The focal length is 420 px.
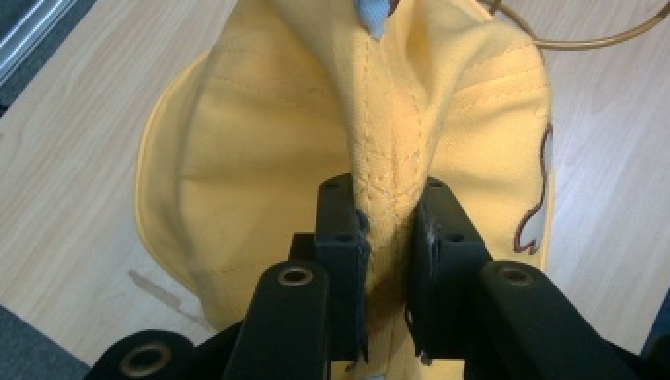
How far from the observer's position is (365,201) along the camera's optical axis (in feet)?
0.298

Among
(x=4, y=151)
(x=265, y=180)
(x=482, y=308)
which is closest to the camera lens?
(x=482, y=308)

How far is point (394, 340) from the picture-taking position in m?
0.098

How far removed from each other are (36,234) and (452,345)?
41.4cm

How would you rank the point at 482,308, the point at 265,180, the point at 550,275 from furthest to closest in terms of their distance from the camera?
the point at 550,275, the point at 265,180, the point at 482,308

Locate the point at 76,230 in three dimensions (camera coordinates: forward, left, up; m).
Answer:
(0.377, 0.231, -0.037)

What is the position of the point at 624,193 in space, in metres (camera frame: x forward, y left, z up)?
(0.382, -0.266, -0.004)

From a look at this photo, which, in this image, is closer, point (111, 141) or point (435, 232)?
point (435, 232)

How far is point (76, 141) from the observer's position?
0.396m

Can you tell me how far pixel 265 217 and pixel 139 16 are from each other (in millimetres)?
376

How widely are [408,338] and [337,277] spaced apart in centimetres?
3.1

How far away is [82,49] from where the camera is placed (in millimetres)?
416

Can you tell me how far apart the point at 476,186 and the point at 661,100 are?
15.49 inches

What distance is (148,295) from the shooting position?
1.197 feet

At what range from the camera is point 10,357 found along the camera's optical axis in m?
0.957

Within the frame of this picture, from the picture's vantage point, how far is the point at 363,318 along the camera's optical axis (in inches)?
3.26

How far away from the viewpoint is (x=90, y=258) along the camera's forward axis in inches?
14.65

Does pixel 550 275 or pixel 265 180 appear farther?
pixel 550 275

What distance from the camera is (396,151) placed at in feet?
0.302

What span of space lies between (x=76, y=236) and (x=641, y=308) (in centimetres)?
50.2

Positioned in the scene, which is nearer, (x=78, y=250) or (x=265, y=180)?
(x=265, y=180)

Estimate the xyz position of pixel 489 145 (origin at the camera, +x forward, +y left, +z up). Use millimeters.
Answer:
(129, -48, 14)

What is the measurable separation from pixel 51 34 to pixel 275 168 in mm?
1275
